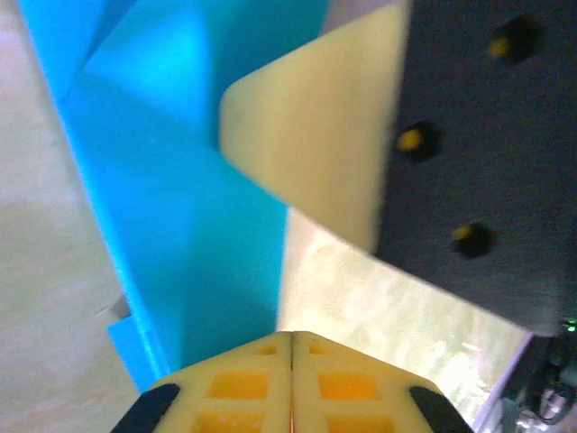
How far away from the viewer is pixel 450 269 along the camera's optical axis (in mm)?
54

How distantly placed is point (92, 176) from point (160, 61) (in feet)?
0.080

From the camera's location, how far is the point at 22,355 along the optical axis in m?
0.061

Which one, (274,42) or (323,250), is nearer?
(274,42)

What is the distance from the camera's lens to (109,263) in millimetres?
68

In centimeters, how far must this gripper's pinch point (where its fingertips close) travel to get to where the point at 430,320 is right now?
9.9

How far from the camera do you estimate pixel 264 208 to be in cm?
8.6

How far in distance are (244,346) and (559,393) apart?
0.352m

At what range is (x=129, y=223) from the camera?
0.067 metres

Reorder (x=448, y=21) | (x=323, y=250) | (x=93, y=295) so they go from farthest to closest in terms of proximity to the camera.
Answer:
1. (x=323, y=250)
2. (x=93, y=295)
3. (x=448, y=21)

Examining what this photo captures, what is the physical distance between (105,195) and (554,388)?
389 millimetres

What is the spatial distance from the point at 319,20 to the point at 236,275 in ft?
0.218

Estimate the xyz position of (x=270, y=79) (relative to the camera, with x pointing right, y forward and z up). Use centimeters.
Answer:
(-0.3, 6.0, 2.3)

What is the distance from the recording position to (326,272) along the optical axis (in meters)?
0.110

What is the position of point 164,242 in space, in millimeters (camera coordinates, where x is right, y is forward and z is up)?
(-25, 71, -5)

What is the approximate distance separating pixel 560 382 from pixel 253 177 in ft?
1.222

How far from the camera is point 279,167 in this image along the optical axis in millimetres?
61

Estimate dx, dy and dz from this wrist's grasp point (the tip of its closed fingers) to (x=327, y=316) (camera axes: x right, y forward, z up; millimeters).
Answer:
(12, 19, -3)

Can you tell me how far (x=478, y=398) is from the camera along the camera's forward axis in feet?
0.779

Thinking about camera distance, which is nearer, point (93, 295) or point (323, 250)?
point (93, 295)

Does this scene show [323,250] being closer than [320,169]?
No

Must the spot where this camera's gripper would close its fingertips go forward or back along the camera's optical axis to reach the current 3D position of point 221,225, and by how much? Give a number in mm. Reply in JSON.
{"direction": "back", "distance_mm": 17}

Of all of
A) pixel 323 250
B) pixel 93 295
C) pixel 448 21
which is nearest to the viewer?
pixel 448 21

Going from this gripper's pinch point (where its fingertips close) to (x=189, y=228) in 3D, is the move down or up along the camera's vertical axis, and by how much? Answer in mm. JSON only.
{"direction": "up", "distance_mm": 27}

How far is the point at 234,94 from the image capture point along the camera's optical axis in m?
0.068

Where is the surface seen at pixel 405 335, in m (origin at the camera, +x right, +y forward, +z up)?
(0.050, 0.152, -0.051)

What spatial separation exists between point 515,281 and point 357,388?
37 millimetres
